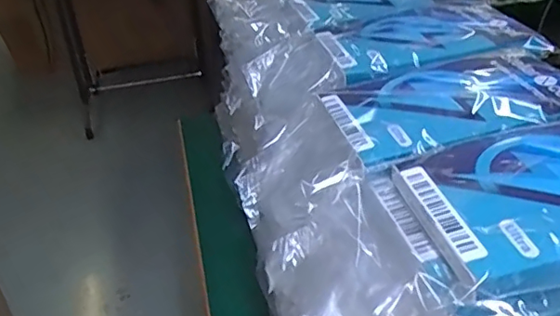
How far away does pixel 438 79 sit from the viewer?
0.33 metres

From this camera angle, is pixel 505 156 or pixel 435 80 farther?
pixel 435 80

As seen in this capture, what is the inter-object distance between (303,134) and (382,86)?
54 millimetres

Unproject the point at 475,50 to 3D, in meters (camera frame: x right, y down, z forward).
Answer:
(0.122, -0.067, 0.348)

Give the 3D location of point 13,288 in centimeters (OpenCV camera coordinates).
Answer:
(-106.8, 52.3, 220.5)

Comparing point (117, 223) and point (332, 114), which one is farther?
point (117, 223)

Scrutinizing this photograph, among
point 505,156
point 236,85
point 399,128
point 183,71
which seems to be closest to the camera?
point 505,156

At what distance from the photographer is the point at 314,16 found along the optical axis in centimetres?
41.7

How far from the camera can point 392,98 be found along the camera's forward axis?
0.32 meters

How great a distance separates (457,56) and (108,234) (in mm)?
2167

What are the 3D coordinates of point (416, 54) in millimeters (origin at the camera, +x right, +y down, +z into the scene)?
(85, -64, 345)

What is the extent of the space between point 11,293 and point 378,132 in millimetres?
2233

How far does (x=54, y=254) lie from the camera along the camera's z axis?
2.26 m

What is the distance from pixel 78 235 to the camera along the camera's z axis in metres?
2.29

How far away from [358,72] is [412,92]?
0.04m

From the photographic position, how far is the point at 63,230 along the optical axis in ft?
7.30

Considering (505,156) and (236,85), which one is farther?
(236,85)

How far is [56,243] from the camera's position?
2233mm

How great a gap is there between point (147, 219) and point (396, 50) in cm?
209.5

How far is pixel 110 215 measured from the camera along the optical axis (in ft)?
7.58

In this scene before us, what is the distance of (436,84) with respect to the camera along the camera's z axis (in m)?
0.32

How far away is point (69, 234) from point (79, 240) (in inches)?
2.19

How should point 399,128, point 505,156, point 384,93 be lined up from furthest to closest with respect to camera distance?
point 384,93 > point 399,128 > point 505,156
